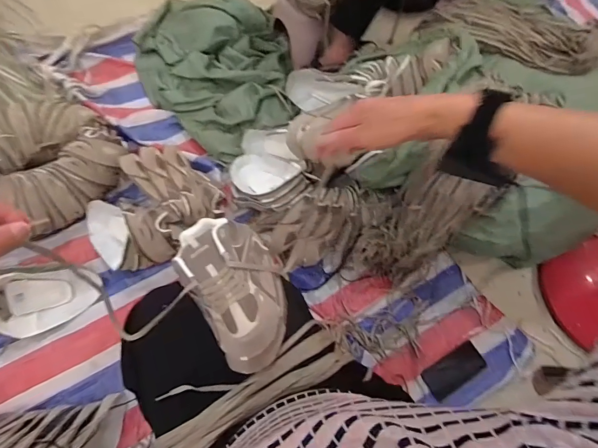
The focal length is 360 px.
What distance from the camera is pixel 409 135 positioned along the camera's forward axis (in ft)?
1.16

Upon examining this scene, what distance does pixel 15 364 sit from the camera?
2.745 ft

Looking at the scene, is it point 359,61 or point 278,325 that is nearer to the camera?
point 278,325

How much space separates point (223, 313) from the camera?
541mm

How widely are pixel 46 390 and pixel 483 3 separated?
1.49 meters

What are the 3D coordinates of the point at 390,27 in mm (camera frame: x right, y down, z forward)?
(329, -705, 1289)

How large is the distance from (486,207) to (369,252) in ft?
0.91

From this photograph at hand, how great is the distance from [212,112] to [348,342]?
0.75 m

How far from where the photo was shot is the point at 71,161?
91.2cm

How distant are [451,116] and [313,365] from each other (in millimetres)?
388

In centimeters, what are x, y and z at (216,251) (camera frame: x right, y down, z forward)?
(-13.1, 4.3, 57.1)

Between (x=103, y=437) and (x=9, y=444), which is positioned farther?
(x=103, y=437)

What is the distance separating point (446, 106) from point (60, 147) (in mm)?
981

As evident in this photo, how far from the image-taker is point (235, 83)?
1.17 meters

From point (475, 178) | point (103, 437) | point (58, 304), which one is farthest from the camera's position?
point (58, 304)

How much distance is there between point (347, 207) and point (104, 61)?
0.99m

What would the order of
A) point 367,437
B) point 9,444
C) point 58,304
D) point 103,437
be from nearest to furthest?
point 367,437 → point 9,444 → point 103,437 → point 58,304

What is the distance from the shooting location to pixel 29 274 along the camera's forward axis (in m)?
0.85

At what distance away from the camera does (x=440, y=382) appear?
2.895 ft

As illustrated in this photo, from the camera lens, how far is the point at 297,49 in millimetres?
1218

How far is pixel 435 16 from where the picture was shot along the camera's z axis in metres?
1.05

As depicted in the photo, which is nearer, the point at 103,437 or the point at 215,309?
the point at 215,309

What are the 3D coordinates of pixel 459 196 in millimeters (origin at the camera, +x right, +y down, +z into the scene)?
(353, -60, 792)
